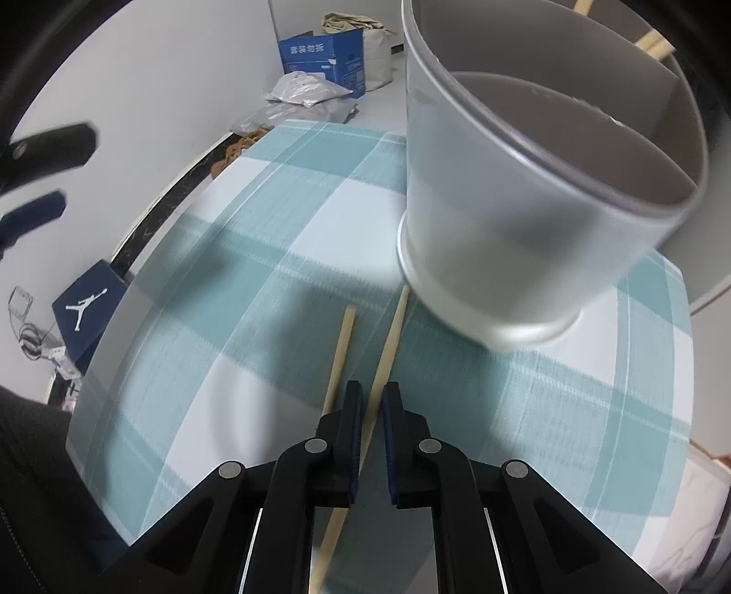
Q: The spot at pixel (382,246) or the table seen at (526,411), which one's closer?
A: the table seen at (526,411)
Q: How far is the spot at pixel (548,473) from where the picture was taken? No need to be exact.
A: 0.10 metres
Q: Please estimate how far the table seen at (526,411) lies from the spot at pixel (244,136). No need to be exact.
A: 1.16 metres
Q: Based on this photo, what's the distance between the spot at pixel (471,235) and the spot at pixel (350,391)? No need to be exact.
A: 0.07 metres
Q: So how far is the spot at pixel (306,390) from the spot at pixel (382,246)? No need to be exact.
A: 0.09 metres
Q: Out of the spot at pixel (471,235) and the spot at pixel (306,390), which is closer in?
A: the spot at pixel (471,235)
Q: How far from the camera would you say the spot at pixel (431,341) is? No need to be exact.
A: 0.13 metres
